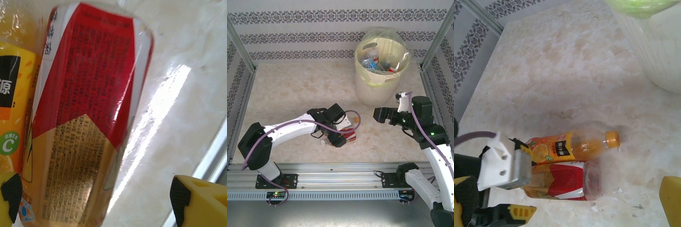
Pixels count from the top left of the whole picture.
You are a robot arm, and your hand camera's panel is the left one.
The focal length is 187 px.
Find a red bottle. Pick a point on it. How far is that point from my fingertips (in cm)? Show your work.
Where the fingertips would meet: pixel (96, 183), depth ≈ 9.4 cm
Red bottle: pixel (89, 118), depth ≈ 10.2 cm
Forward = object depth - fingertip depth = 10.2 - 9.4 = 0.8 cm
Right of the fingertips ≈ -0.4 cm
Down from the fingertips ≈ -3.3 cm
Total distance = √(forward² + right² + down²) = √(0.8² + (-0.4)² + (-3.3)²) = 3.4 cm
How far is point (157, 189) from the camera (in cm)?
18.1
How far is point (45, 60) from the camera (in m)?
0.105
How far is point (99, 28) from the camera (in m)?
0.098
